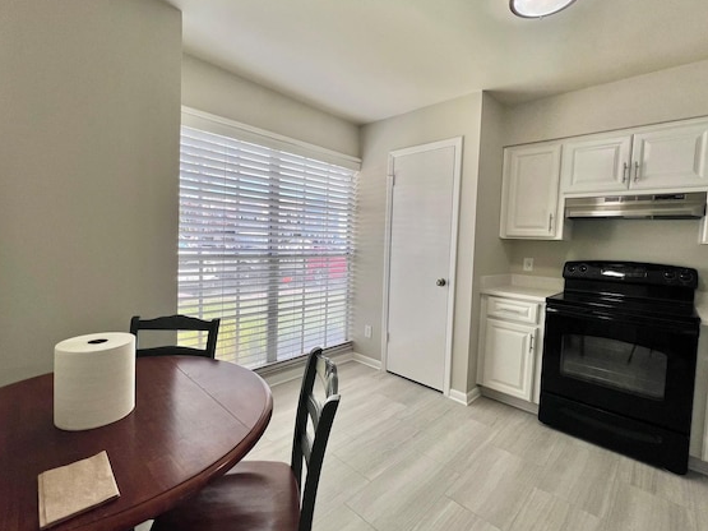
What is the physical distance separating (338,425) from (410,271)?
4.71 feet

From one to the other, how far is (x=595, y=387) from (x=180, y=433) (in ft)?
8.12

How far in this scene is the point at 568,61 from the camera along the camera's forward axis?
210cm

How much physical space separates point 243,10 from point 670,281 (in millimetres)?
3138

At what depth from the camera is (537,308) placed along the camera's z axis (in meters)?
2.49

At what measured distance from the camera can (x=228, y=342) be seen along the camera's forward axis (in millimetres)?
2544

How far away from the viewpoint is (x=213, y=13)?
5.73 ft

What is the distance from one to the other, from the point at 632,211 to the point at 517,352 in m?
1.27

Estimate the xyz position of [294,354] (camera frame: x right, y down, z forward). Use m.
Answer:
(-0.55, 0.81, 3.05)

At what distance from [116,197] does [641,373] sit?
3.17 metres

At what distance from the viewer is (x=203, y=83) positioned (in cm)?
225

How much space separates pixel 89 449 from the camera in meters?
0.80

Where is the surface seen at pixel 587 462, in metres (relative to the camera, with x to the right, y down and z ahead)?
(1.42, 1.20, 2.05)

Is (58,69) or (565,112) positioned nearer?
(58,69)

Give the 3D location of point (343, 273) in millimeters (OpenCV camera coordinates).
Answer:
(-106, 82, 3472)

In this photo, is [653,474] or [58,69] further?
[653,474]

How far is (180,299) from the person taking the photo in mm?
2255

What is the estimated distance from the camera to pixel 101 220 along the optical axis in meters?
1.56

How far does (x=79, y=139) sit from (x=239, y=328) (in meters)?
1.58

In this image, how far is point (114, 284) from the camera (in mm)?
1621

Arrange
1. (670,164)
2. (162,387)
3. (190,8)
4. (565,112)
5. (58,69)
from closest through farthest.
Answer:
(162,387)
(58,69)
(190,8)
(670,164)
(565,112)

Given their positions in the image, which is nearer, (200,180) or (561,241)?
(200,180)

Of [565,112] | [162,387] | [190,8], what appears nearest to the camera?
[162,387]
